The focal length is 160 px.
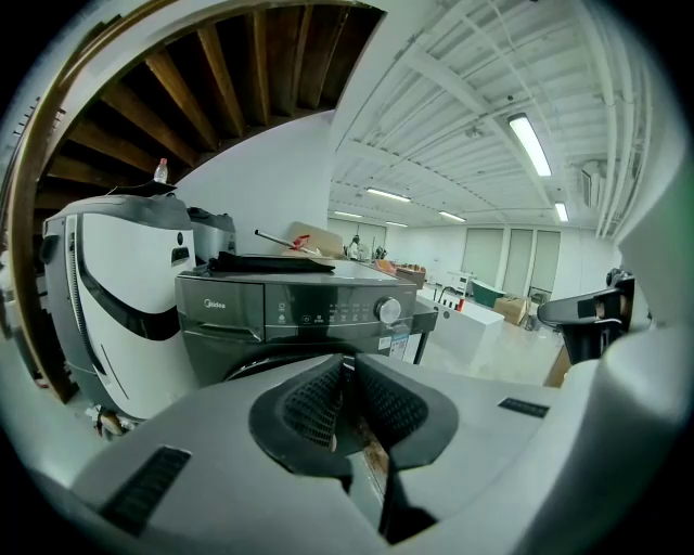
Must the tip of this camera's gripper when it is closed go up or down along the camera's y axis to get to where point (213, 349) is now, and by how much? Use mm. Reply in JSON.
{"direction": "down", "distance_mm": 118}

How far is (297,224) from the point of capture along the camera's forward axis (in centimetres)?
167.9

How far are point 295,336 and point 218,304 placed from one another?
178 millimetres

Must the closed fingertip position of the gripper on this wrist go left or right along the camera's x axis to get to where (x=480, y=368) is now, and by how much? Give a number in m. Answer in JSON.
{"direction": "right", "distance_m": 1.750}

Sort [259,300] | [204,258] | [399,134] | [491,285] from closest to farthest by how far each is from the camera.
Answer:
[259,300]
[204,258]
[399,134]
[491,285]

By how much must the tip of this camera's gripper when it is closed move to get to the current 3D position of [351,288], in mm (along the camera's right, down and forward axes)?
(8, -23, 257)

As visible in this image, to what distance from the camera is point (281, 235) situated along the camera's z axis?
1670 millimetres

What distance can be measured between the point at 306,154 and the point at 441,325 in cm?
288.3

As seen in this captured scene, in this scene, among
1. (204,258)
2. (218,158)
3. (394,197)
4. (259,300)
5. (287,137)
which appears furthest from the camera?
(394,197)

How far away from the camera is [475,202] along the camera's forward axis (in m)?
3.568

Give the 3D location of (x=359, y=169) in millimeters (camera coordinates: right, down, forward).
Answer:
(320, -2324, 3235)

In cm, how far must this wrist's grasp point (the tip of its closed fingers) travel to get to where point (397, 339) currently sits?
39.5

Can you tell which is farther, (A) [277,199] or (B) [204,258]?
(A) [277,199]

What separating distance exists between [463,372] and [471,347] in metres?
0.349

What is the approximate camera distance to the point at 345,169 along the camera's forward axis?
3.291 metres

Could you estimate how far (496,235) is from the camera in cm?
423.0

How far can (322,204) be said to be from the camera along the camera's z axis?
1.888m

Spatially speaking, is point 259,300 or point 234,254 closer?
point 259,300

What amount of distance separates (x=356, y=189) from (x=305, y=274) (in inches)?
183.86

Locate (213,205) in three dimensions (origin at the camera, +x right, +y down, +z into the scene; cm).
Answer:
(-129.9, -69.2, 129.3)

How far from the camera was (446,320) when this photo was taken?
212.5cm

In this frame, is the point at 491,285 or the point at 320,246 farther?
the point at 491,285

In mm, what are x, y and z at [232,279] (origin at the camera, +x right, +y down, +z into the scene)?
(-225, 8, 293)

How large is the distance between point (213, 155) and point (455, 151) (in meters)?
3.282

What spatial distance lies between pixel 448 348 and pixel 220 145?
3715mm

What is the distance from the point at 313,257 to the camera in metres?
1.148

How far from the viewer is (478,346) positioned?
1636mm
